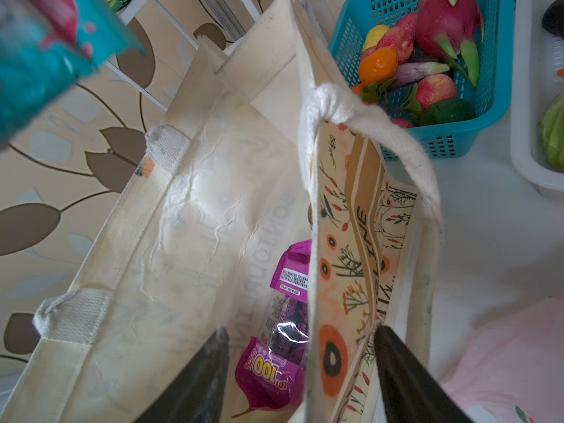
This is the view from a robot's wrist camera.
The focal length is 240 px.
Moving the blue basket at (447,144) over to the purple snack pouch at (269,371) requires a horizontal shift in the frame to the left.
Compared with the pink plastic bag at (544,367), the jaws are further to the left in the image.
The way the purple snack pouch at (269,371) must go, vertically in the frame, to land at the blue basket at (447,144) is up.
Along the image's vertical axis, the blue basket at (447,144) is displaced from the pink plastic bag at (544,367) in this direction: up.
